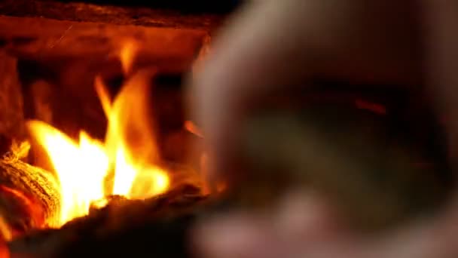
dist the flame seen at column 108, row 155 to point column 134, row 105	8.3 cm
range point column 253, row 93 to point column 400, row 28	11.5 cm
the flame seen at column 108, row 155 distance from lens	98.8 cm
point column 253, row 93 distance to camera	68.7 cm
